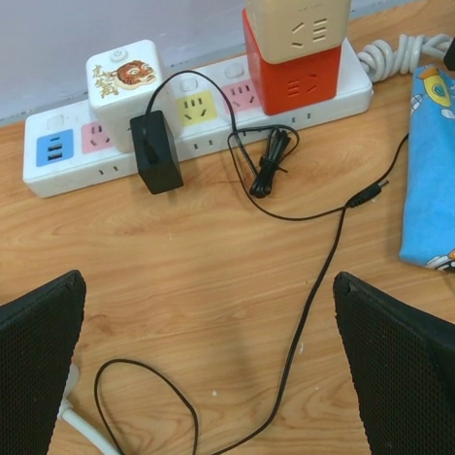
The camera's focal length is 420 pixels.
With x increasing to the right across the image, is the x-coordinate of the black plug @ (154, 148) less than that of the white power strip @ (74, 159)?
Answer: no
Would a robot be mistaken if it reported that the white power strip appears left of the black plug in the camera image?
Answer: no
